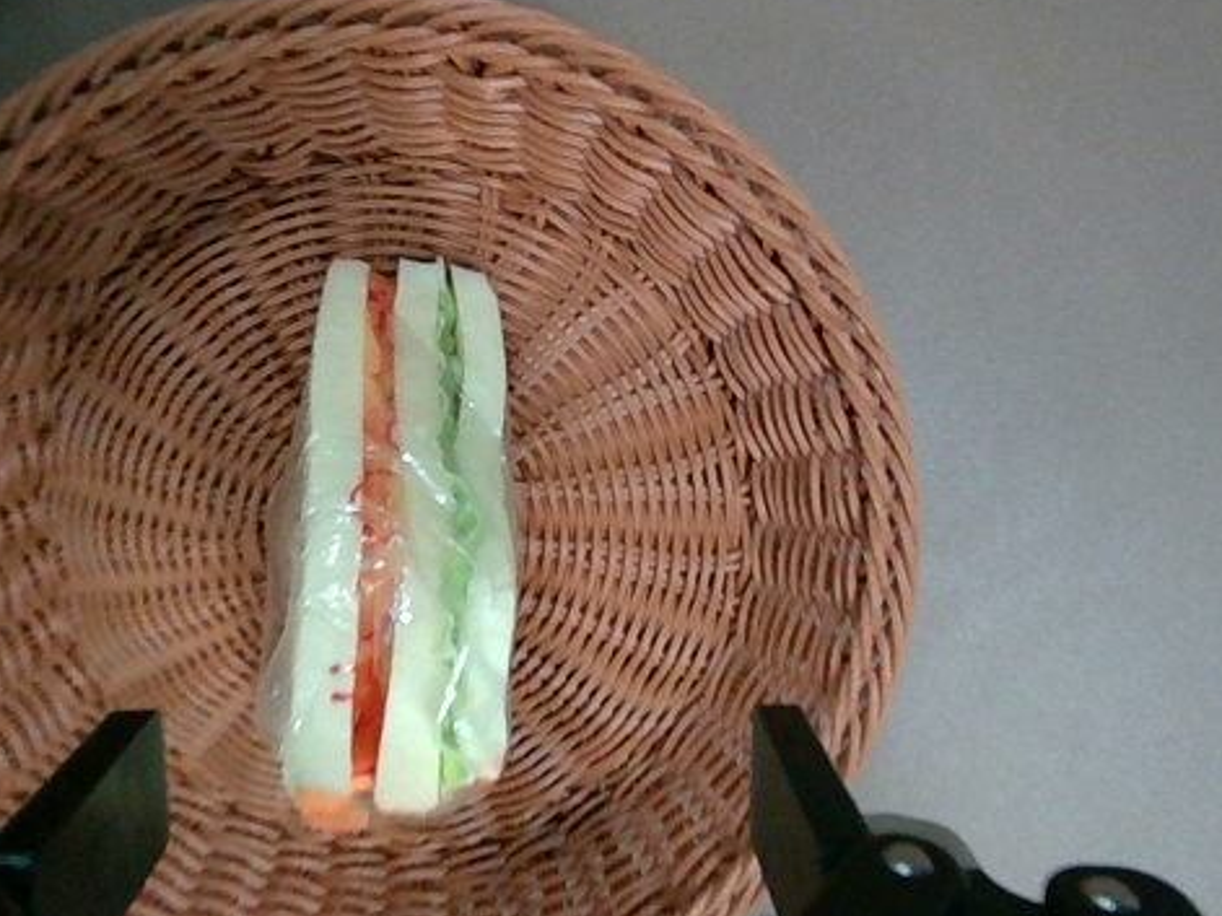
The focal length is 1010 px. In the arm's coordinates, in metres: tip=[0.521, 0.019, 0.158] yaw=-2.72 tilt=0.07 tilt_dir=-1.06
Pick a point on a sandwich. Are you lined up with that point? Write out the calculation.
Sandwich: at (403, 561)
Where the gripper would land: (548, 514)
Error right in the picture ≈ -0.029 m
Error up in the picture ≈ 0.007 m (as if seen from straight overhead; perspective puts the point's pixel below the landing spot)
Picture right, in the arm's axes = (cos(yaw), sin(yaw)) = (cos(-2.72), sin(-2.72)) = (-0.912, -0.409)
Picture up, in the arm's axes = (-sin(yaw), cos(yaw)) = (0.409, -0.912)
Move = error right * picture right + error up * picture up = -0.029 * (-0.912, -0.409) + 0.007 * (0.409, -0.912) = (0.029, 0.005) m
Goal = tip + move = (0.521, 0.019) + (0.029, 0.005) = (0.550, 0.024) m
Distance to move = sqrt(0.029^2 + 0.005^2) = 0.029 m
Lined up (within 0.02 m)? 0.029 >= 0.02, so no
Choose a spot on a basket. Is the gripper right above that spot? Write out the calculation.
Basket: at (735, 273)
Where the gripper would land: (548, 514)
Error right in the picture ≈ 0.053 m
Error up in the picture ≈ 0.072 m
Picture right, in the arm's axes = (cos(yaw), sin(yaw)) = (cos(-2.72), sin(-2.72)) = (-0.912, -0.409)
Picture up, in the arm's axes = (-sin(yaw), cos(yaw)) = (0.409, -0.912)
Move = error right * picture right + error up * picture up = 0.053 * (-0.912, -0.409) + 0.072 * (0.409, -0.912) = (-0.019, -0.087) m
Goal = tip + move = (0.521, 0.019) + (-0.019, -0.087) = (0.502, -0.068) m
Distance to move = sqrt((-0.019)^2 + (-0.087)^2) = 0.089 m
Lined up (within 0.02 m)? 0.089 >= 0.02, so no
